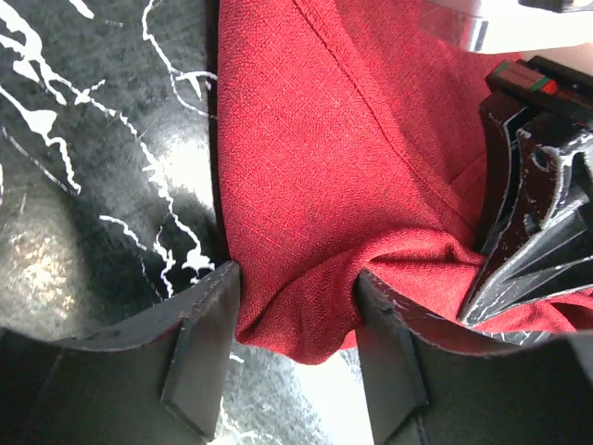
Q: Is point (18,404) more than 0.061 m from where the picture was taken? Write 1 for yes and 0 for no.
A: 0
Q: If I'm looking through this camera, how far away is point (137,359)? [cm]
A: 5.3 cm
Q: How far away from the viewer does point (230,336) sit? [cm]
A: 13.4 cm
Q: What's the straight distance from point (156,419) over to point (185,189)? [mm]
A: 90 mm
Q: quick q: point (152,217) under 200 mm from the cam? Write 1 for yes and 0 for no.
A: 1
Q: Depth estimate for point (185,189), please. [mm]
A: 139 mm
